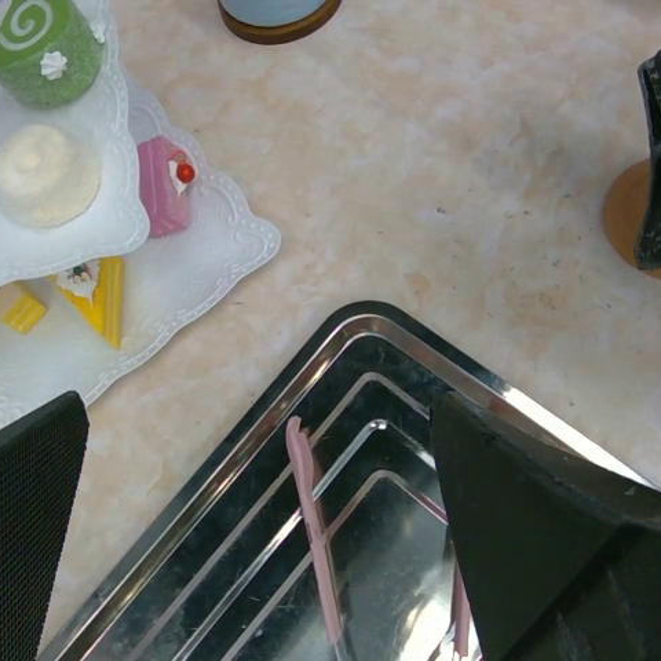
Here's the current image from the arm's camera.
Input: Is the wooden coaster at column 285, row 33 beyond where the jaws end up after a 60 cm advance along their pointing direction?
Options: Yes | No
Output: No
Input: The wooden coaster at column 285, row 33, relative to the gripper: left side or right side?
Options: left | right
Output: right
